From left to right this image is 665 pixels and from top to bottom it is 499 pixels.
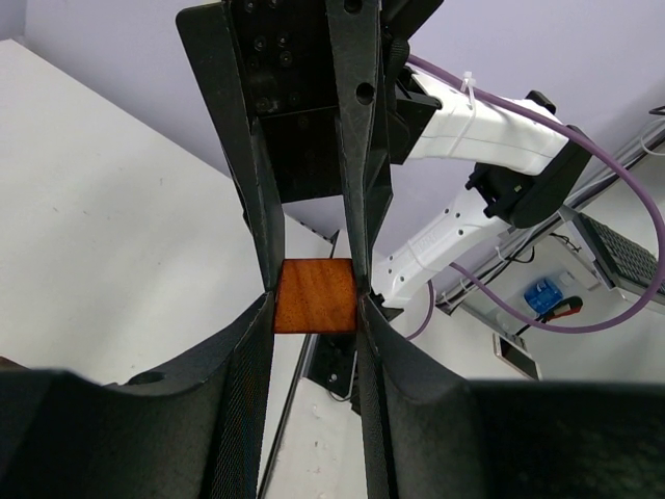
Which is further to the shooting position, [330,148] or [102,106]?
[102,106]

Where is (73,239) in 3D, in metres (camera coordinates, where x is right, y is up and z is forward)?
(-0.344, 0.017, 0.537)

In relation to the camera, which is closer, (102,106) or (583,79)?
(583,79)

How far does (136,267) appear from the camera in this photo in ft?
1.849

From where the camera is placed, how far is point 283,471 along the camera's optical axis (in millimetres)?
66

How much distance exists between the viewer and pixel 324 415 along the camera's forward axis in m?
0.032

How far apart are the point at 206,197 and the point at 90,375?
1.245 ft

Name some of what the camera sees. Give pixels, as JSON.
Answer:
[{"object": "block", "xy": [315, 295]}]

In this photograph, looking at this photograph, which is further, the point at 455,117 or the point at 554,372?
the point at 554,372

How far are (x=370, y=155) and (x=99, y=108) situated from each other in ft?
2.387

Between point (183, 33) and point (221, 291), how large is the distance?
49.6cm

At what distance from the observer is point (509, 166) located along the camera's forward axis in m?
0.412

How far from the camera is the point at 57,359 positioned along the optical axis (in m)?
0.437

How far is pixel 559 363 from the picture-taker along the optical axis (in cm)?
108.4

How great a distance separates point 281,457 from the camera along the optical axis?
0.201ft

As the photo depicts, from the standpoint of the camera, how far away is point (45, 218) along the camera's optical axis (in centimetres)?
53.4

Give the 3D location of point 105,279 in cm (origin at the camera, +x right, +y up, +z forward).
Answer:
(-29.5, -3.5, 52.8)

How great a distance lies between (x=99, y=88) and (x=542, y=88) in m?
0.817
